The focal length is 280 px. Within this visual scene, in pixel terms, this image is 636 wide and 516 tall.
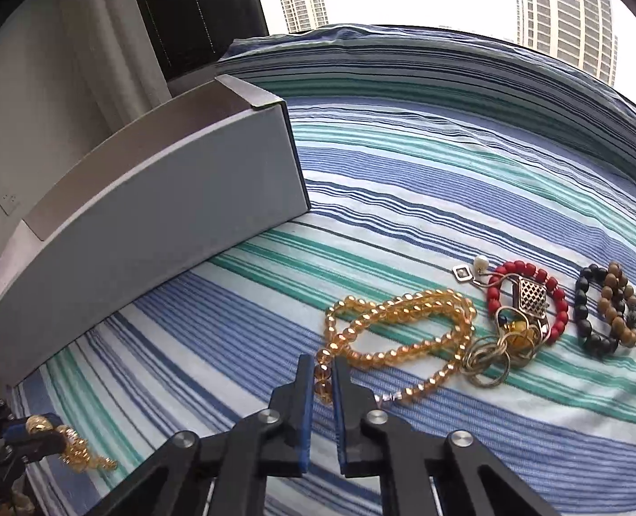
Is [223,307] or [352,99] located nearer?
[223,307]

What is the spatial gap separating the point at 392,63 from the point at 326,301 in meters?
0.42

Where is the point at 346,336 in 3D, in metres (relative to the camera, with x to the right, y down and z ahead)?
(0.016, 0.044, 0.148)

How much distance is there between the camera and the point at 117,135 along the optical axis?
32.2cm

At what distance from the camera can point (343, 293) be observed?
0.17m

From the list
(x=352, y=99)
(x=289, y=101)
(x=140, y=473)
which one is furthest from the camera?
(x=289, y=101)

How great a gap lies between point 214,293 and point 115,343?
0.11m

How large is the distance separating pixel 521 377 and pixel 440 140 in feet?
0.88

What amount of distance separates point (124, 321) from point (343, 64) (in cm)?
49.4

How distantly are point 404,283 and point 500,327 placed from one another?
0.222ft

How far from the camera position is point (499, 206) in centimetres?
20.0

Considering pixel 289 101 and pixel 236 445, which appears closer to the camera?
pixel 236 445

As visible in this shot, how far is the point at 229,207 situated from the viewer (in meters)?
0.19

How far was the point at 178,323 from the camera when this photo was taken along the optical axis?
0.18 metres

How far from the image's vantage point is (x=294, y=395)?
3.28 inches

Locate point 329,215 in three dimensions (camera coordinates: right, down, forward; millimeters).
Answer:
(9, -35, 222)

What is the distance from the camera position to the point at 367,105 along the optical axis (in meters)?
0.38

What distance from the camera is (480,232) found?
0.609ft

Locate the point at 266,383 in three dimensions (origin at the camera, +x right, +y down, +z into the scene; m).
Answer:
(-0.030, 0.071, 0.143)

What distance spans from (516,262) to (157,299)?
0.28 meters

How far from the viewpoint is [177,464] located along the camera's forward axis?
0.152 feet

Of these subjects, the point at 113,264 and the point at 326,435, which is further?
the point at 113,264

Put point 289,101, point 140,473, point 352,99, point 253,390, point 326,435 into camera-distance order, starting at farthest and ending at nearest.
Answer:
point 289,101
point 352,99
point 253,390
point 326,435
point 140,473
